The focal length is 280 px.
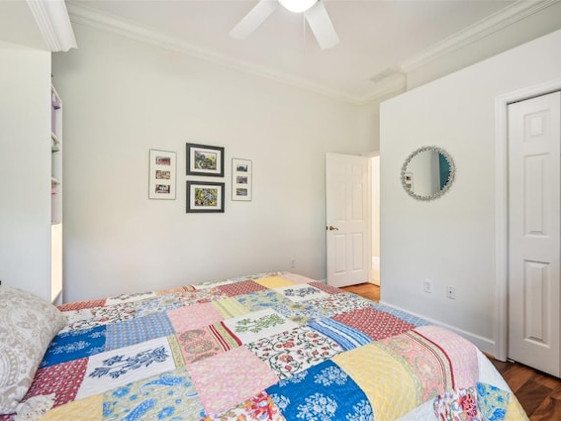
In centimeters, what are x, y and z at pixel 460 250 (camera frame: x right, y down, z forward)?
(154, 34, 236)

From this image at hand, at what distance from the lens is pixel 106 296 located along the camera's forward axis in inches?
99.2

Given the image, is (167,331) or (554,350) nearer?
(167,331)

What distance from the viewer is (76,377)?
87 cm

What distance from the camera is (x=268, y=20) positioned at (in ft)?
8.08

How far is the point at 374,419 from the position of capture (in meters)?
0.77

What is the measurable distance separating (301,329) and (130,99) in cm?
257

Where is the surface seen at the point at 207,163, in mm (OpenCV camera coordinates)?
(-781, -497, 2972)

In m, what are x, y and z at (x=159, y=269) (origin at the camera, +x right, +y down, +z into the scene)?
(-1.18, 0.58, 2.73)

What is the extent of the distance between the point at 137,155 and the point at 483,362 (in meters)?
2.88

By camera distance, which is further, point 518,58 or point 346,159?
point 346,159

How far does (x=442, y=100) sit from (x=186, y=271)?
2931 millimetres

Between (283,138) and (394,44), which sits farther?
(283,138)

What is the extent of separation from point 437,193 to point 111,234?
9.80 ft

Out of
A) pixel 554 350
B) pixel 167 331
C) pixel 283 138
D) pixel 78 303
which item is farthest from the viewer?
pixel 283 138

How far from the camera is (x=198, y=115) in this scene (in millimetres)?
2930

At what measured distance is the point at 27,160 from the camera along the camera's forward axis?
1695 mm

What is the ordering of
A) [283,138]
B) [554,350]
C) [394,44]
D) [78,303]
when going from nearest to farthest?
[78,303], [554,350], [394,44], [283,138]

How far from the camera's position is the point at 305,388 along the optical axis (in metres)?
0.82

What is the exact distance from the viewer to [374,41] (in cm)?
278

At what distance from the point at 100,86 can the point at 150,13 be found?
774 millimetres

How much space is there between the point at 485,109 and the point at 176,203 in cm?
284

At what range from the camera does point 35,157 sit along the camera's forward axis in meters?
1.71
